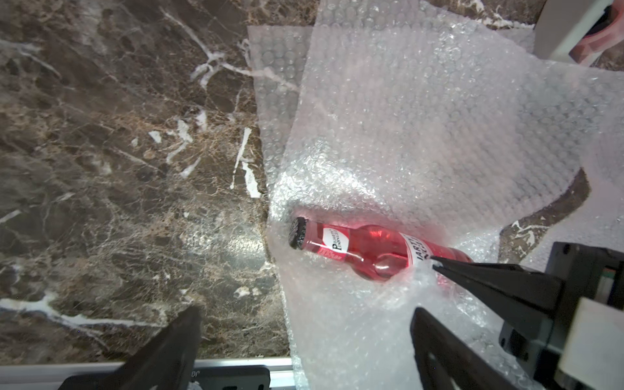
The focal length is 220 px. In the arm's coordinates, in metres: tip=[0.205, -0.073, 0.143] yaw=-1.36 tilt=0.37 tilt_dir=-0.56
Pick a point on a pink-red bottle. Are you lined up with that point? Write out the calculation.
Pink-red bottle: pixel (365, 250)
Going straight down, the gripper lands at: (271, 219)
Error right in the image ~ 0.082 m
Error up in the image ~ -0.022 m
Image right, in the arm's axes = (cos(yaw), sin(yaw)) = (cos(-1.36), sin(-1.36)) = (0.209, -0.978)
Image up, in the arm's axes = (-sin(yaw), cos(yaw)) = (0.978, 0.209)
Move = error right * image right + error up * image up = 0.082 * (0.209, -0.978) + (-0.022) * (0.978, 0.209) = (-0.004, -0.085) m
New position = tip + move = (0.205, -0.073) + (-0.004, -0.085) = (0.201, -0.158) m
Distance to move = sqrt((-0.004)**2 + (-0.085)**2) = 0.085 m
Lined up (within 0.02 m)? 0.085 >= 0.02, so no
